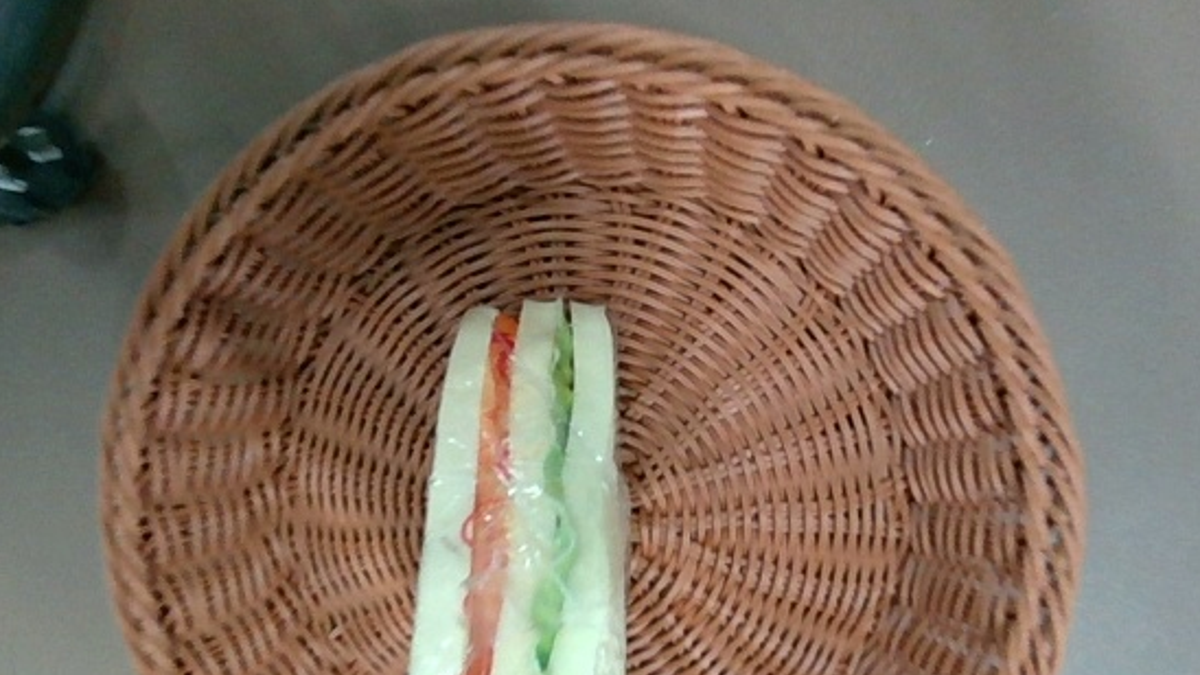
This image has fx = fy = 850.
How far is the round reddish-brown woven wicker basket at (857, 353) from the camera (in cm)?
25.2
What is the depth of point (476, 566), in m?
0.211
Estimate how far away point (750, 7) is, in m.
0.272
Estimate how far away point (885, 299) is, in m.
0.252
